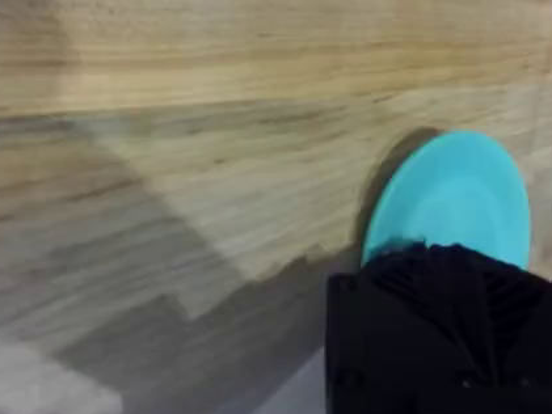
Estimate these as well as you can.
Next: depth of point 411,131 minus depth of point 220,216.
Options: 11 cm | 6 cm
6 cm
the teal plate near 456,195 vs point 230,201, which is further away
Options: the teal plate near 456,195 | point 230,201
the teal plate near 456,195
how far apart point 411,131 and the teal plate near 456,195
Options: 4 cm | 2 cm
4 cm
